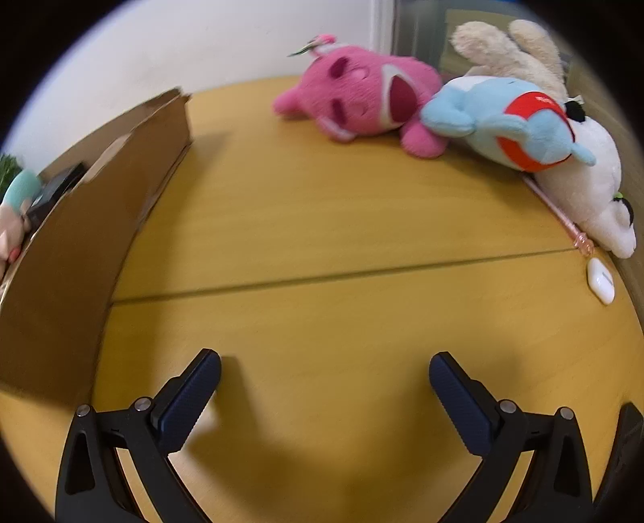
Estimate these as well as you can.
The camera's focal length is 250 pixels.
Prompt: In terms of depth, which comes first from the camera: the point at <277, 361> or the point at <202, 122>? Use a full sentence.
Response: Between the point at <277, 361> and the point at <202, 122>, the one more in the foreground is the point at <277, 361>.

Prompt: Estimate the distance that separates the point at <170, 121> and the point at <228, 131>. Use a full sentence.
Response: A straight line from the point at <170, 121> to the point at <228, 131> would be 0.107 metres long.

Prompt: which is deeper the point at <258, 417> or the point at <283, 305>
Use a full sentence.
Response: Of the point at <258, 417> and the point at <283, 305>, the more distant from the viewpoint is the point at <283, 305>.

